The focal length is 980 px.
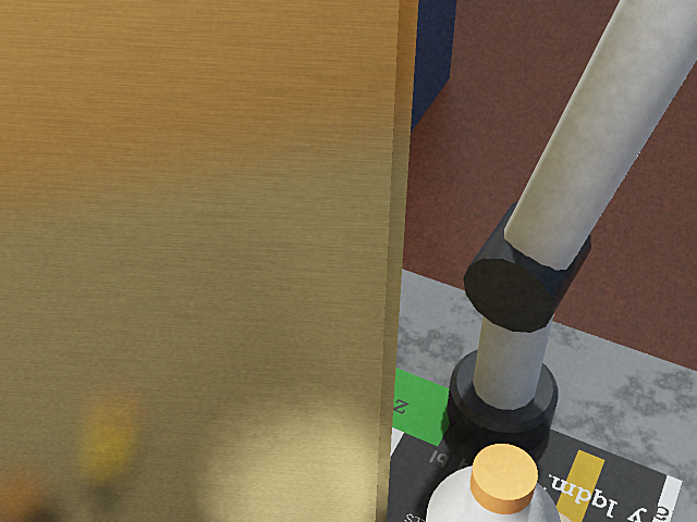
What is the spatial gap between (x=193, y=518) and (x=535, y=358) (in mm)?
229

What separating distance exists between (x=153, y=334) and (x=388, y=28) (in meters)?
0.163

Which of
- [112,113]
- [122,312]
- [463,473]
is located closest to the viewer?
[112,113]

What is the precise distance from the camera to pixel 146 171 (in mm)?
314

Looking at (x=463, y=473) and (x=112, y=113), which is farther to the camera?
(x=463, y=473)

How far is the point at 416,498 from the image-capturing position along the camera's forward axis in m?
0.614

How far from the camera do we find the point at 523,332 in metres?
0.547

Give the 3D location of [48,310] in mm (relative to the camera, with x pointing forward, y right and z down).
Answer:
(368, -113, 19)

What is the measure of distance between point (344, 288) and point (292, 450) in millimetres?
109

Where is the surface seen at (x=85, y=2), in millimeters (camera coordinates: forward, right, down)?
(271, -73, -72)

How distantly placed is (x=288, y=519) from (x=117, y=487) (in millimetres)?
82

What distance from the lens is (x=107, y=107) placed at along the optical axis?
297mm

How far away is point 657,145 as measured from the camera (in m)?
2.082

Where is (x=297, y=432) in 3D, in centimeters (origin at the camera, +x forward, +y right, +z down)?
(41.4, -2.1, 7.3)

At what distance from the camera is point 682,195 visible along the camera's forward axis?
77.57 inches

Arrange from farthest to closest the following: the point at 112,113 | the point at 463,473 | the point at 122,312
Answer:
the point at 463,473
the point at 122,312
the point at 112,113

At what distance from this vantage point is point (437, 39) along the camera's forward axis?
2.061 meters

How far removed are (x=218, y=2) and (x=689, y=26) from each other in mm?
217

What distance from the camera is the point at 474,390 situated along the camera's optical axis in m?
0.629

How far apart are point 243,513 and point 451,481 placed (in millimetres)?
105

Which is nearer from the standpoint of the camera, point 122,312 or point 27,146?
point 27,146

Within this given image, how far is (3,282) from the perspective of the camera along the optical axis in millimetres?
358
